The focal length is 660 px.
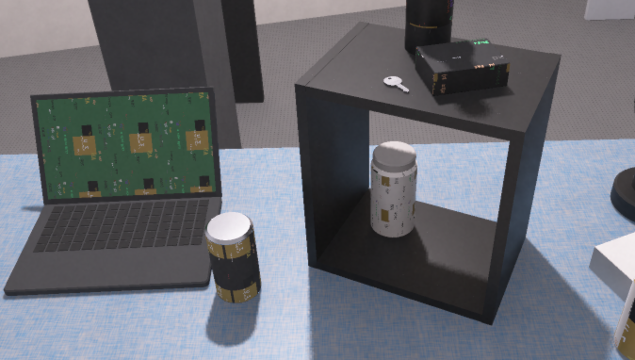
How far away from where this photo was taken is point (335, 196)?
99.8 centimetres

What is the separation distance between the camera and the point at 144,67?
1935 mm

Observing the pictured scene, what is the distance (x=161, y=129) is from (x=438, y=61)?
0.525 metres

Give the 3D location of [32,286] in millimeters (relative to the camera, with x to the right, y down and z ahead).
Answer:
(-420, 158, 982)

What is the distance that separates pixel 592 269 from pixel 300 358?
44.9 centimetres

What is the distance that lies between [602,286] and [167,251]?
647 millimetres

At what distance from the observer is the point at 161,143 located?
111.8cm

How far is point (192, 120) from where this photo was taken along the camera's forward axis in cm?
111.1

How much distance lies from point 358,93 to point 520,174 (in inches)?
8.31

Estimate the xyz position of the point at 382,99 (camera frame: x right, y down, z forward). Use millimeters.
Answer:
(76, -94, 780)

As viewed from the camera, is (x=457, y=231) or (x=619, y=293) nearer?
(x=619, y=293)

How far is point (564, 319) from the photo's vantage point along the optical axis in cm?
90.2

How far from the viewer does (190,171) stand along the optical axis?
1126 millimetres

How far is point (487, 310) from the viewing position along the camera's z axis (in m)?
0.885

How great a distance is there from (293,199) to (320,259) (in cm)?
17.3

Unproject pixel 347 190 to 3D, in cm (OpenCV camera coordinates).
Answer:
(4.6, 1.7, 103.6)

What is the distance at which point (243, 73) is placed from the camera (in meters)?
2.944

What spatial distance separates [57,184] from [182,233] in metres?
0.248

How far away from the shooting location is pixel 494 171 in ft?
3.849
